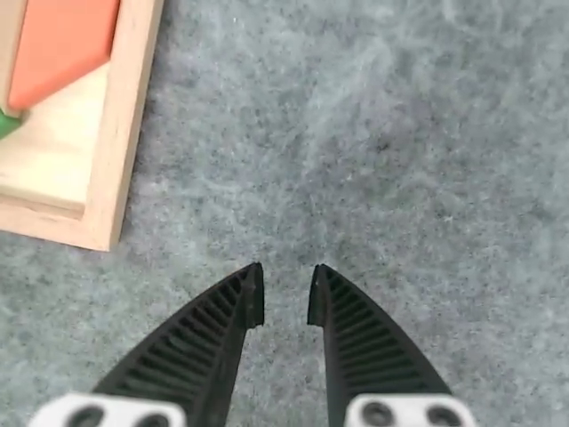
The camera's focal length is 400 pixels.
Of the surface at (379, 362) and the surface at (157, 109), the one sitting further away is the surface at (157, 109).
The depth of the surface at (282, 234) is 14.5 cm.
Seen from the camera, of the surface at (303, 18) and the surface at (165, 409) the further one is the surface at (303, 18).
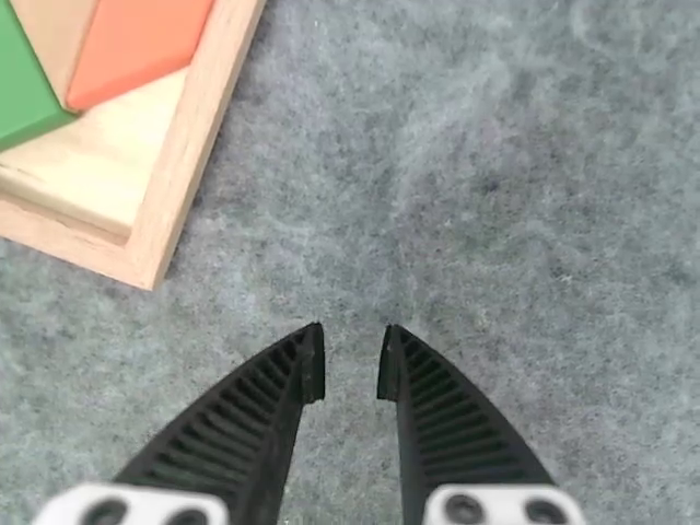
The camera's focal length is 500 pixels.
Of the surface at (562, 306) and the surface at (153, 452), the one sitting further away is the surface at (562, 306).
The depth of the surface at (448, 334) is 14.8 cm.
